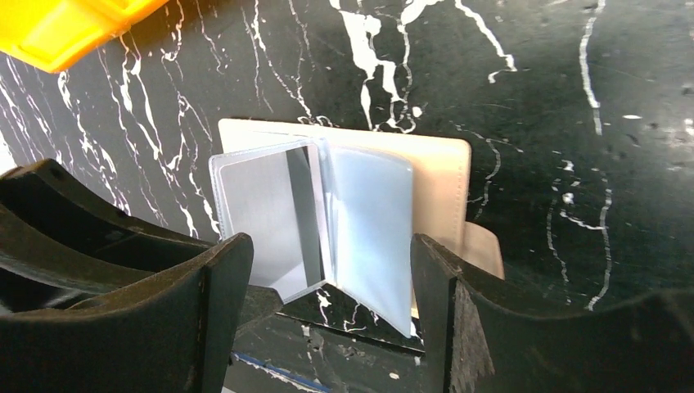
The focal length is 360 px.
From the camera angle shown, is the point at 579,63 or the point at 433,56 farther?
the point at 433,56

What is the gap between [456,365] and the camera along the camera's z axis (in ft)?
0.298

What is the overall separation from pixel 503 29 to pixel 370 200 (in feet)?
0.305

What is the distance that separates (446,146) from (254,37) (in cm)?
12.2

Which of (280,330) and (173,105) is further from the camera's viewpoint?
(280,330)

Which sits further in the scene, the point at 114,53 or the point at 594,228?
the point at 114,53

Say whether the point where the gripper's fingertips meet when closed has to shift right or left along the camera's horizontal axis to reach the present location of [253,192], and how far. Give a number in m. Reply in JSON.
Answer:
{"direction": "left", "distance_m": 0.040}

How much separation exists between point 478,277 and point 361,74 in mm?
115

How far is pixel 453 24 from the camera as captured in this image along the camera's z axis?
142mm

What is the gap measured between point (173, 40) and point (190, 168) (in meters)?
0.091

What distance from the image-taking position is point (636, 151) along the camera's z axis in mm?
126

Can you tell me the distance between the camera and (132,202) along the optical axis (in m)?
0.345

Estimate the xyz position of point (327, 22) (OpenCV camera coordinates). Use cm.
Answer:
(-1.0, -8.5, 17.0)

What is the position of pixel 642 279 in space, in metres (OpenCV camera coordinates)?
(0.118, 0.032, 0.140)

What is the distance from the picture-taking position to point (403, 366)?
23.6 centimetres

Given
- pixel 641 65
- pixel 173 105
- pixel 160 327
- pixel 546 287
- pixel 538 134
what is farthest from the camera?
pixel 173 105

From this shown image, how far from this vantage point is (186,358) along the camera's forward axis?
8.8 centimetres

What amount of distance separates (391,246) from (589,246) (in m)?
0.085

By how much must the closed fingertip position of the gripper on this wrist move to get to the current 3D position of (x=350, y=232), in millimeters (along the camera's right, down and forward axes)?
(9, 1, 49)

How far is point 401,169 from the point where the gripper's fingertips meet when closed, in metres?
0.046

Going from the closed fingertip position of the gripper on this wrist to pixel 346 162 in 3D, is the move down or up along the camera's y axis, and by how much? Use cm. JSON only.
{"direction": "up", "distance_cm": 3.7}

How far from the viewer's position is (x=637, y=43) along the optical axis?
0.379ft

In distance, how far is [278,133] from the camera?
0.685 ft

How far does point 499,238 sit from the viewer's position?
0.542ft

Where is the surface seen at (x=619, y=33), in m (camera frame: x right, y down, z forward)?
(0.090, -0.056, 0.117)

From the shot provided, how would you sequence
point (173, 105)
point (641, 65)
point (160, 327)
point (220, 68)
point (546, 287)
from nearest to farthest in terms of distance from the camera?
1. point (160, 327)
2. point (641, 65)
3. point (546, 287)
4. point (220, 68)
5. point (173, 105)

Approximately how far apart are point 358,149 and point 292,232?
62 mm
